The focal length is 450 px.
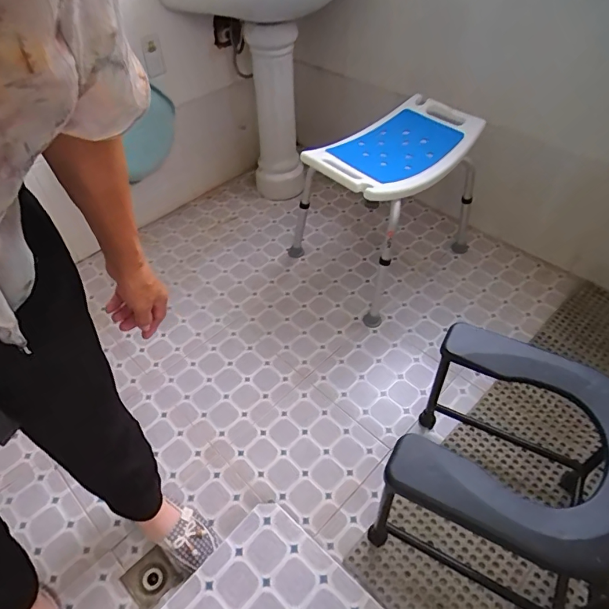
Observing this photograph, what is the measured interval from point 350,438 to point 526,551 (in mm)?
561

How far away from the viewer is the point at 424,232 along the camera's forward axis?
5.619 feet

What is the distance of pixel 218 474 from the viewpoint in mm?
1092

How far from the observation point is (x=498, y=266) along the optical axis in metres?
1.614

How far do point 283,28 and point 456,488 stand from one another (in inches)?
60.84

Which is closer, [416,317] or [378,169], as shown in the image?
[378,169]

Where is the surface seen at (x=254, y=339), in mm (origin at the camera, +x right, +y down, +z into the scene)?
(-149, 106, 1355)

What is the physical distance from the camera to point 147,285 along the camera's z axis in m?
0.603

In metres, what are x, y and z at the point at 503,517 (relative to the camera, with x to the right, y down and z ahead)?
(0.284, 0.303, 0.641)

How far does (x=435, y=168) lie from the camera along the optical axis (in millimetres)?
1230

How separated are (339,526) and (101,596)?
1.674 feet

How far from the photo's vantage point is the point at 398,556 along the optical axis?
0.958 metres

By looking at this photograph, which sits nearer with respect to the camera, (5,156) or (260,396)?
(5,156)

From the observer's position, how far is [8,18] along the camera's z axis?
184 millimetres

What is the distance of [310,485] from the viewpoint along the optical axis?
3.510 ft

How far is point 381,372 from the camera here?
4.190ft

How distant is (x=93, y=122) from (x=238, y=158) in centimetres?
165.2

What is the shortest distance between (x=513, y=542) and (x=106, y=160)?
0.707 m

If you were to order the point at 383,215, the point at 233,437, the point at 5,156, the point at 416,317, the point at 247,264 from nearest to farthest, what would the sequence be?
the point at 5,156 < the point at 233,437 < the point at 416,317 < the point at 247,264 < the point at 383,215

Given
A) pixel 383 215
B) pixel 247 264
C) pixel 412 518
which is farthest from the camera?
pixel 383 215

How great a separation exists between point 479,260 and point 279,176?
2.735 ft

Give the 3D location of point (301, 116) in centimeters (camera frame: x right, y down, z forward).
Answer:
(-1.1, -82.2, 197.4)

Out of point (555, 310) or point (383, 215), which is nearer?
point (555, 310)
